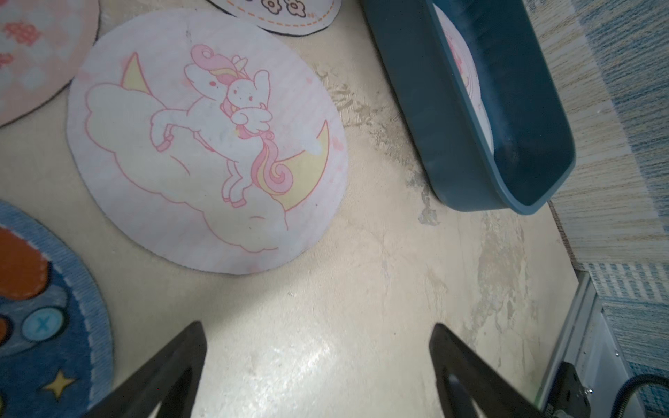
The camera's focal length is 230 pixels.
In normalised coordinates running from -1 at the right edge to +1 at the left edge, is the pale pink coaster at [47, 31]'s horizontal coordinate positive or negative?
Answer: positive
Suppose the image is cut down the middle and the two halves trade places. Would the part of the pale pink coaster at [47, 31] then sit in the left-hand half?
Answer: no
